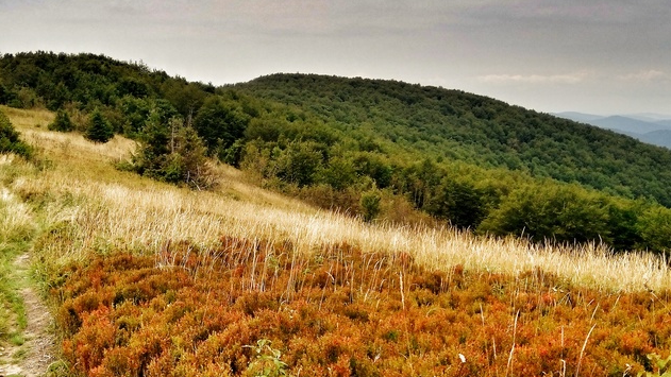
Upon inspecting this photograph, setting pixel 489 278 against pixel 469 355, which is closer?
pixel 469 355

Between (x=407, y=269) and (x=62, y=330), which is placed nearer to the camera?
(x=62, y=330)

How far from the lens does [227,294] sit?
26.4 feet

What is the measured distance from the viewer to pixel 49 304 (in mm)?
8970

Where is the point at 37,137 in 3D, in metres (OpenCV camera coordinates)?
(-24.28, -4.15, 35.23)

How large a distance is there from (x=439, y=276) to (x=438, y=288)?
1.75ft

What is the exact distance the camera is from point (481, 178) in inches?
3074

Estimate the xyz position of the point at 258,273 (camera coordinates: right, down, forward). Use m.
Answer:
(-1.65, 1.79, 9.80)

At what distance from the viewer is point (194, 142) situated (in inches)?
1405

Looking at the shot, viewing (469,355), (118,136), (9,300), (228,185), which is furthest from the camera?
(118,136)

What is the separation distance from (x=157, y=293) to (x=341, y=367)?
4214mm

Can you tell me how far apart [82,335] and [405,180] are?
75.3m

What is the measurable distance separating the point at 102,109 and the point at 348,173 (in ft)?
119

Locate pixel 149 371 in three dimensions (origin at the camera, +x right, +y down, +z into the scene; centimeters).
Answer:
(-242, 237, 582)

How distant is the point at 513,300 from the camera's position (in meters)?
8.34

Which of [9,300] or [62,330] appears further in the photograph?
[9,300]

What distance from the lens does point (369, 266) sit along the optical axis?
1042 centimetres

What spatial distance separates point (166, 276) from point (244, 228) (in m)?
4.88

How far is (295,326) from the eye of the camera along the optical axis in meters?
6.81

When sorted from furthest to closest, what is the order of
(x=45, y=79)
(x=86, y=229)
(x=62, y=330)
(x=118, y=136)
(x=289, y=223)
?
(x=45, y=79), (x=118, y=136), (x=289, y=223), (x=86, y=229), (x=62, y=330)

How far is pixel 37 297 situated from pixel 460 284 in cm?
891

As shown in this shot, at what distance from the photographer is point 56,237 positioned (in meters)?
11.9

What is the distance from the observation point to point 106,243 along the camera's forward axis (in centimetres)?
1091
